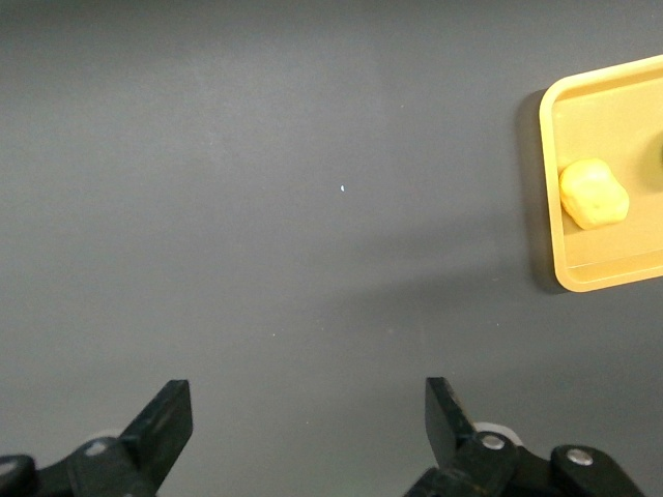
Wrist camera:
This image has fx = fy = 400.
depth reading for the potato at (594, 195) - 46.1cm
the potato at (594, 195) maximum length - 8.6cm
